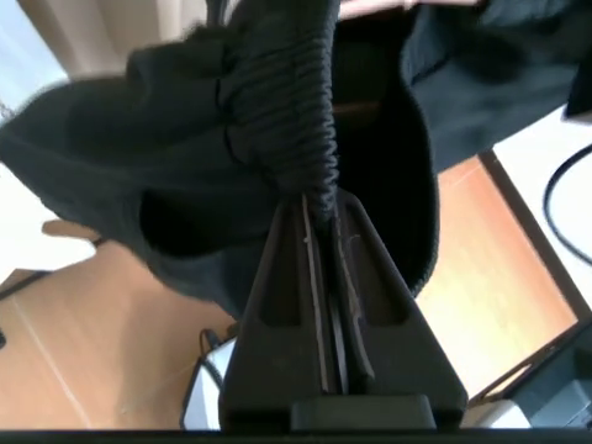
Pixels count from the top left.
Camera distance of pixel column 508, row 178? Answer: 59.9 inches.
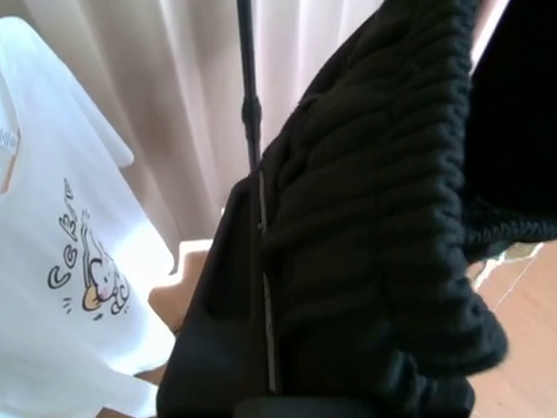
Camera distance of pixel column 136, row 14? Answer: 28.9 inches.
